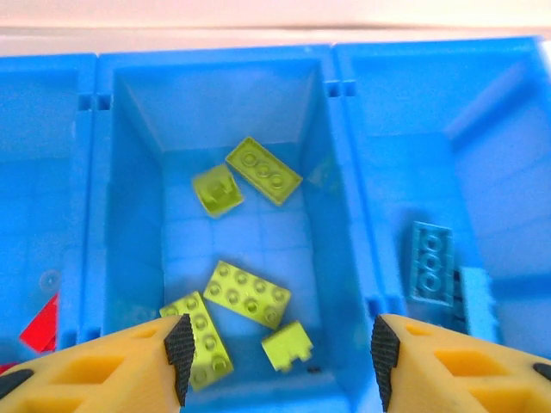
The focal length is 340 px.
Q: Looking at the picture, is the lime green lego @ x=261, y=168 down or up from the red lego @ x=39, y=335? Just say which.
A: up
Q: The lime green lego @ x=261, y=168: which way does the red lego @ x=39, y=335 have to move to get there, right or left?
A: right
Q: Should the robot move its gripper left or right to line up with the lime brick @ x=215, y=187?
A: left
